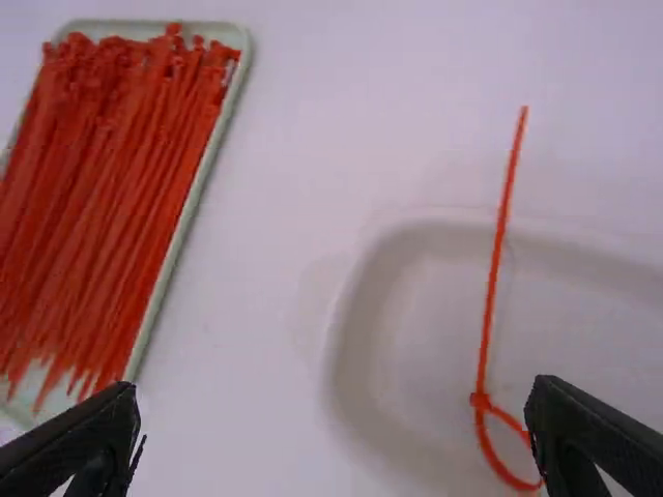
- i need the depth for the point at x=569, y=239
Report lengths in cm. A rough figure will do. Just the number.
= 20
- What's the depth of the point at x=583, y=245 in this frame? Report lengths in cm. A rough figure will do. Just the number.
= 20
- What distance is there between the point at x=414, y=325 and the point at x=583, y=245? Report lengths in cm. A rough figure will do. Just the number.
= 10
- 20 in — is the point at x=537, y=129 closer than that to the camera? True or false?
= true
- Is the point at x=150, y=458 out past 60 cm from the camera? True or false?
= false
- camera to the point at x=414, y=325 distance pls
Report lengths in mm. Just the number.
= 246
